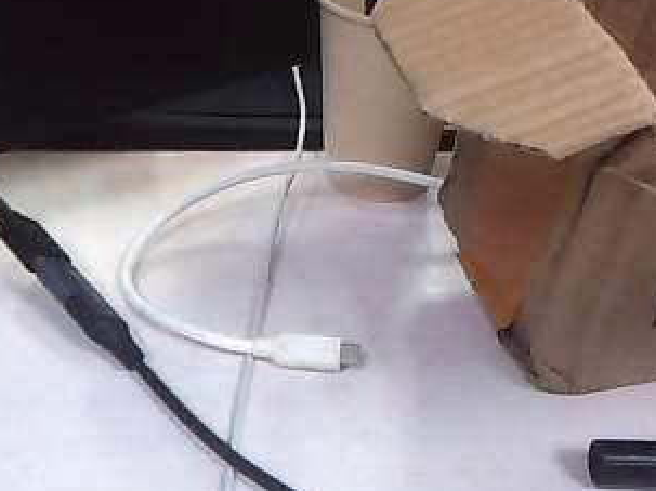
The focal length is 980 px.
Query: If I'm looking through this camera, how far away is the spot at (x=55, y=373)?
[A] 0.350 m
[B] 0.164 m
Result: A
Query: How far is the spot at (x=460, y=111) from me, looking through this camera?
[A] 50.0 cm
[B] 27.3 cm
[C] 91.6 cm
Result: B
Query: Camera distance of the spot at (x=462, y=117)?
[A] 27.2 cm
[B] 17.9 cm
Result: A
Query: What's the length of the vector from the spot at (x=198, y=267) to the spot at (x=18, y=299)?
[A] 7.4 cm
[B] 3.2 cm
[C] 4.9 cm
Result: A
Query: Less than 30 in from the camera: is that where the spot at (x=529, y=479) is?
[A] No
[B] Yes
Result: B
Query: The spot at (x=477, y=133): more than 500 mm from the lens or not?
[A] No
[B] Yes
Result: A
